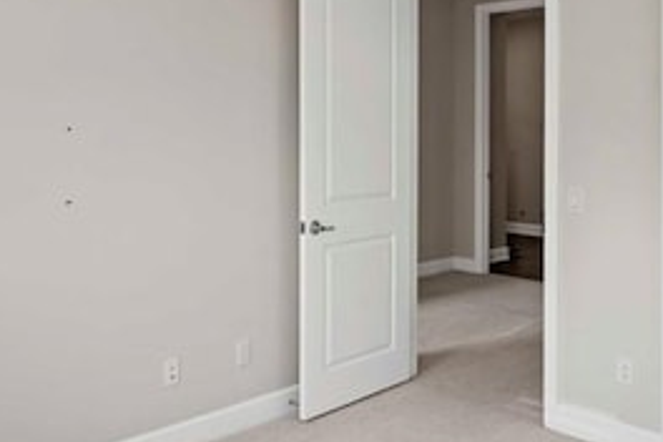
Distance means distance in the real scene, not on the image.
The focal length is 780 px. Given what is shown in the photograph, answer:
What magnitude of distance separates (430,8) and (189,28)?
14.5 feet

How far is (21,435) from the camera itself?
2848mm

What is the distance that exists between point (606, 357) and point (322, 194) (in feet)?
4.67

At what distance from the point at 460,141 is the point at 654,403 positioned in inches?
174

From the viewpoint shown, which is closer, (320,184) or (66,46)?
(66,46)

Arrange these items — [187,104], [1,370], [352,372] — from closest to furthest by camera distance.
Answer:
[1,370], [187,104], [352,372]

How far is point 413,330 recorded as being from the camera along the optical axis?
4372mm

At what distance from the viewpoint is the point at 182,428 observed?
3.38 metres

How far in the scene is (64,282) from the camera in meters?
2.92

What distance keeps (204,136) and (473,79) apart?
4.57 m

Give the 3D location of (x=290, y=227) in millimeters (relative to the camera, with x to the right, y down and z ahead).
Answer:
(-212, 23, 3827)

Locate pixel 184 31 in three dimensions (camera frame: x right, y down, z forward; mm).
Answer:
(-632, -814, 3246)

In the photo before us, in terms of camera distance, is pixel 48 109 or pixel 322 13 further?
pixel 322 13

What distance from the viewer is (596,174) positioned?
3.52 meters

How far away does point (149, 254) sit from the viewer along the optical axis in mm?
3201

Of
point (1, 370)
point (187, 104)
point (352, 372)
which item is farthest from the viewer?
point (352, 372)

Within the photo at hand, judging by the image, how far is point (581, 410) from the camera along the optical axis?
3.64 m

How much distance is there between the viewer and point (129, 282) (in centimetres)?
314

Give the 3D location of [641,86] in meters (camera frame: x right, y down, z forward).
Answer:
(1.28, -0.57, 3.33)

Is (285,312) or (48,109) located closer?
(48,109)

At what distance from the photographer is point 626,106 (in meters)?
3.39

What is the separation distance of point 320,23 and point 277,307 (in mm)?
1365

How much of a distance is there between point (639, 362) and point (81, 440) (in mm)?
2307
